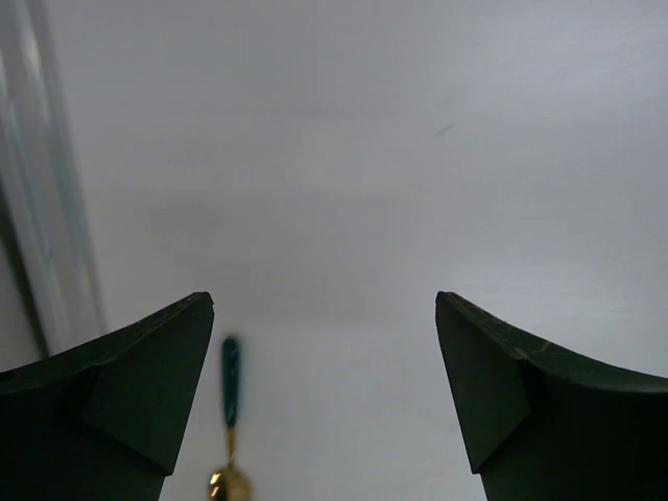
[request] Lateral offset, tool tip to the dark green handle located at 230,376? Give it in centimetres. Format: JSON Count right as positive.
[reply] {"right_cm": -8.0}
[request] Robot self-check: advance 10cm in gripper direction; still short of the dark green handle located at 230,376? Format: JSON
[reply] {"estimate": false}
